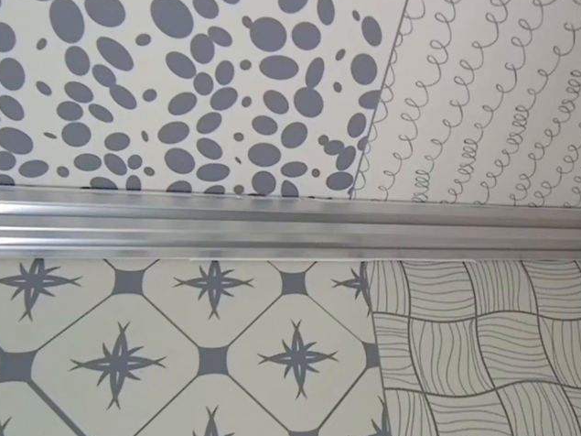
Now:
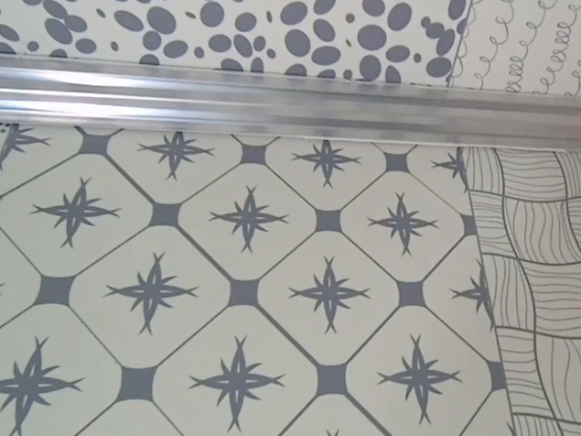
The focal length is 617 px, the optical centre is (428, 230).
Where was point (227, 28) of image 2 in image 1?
[95, 148]
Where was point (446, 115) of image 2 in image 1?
[347, 233]
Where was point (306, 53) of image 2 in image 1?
[191, 170]
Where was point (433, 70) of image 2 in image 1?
[333, 183]
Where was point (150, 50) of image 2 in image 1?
[2, 170]
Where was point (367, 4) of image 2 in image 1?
[257, 123]
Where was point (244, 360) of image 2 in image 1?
out of view
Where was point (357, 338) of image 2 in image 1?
out of view
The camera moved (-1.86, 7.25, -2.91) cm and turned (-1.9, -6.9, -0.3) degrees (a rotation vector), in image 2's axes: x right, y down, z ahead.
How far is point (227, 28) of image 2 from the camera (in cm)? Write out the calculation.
In image 1: (95, 148)
Lens distortion: small, but non-square pixels can throw off triangulation
Estimated depth ≈ 44.4 cm
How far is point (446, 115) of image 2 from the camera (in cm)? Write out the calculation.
In image 1: (347, 233)
Lens distortion: small, but non-square pixels can throw off triangulation
Estimated depth ≈ 49.6 cm
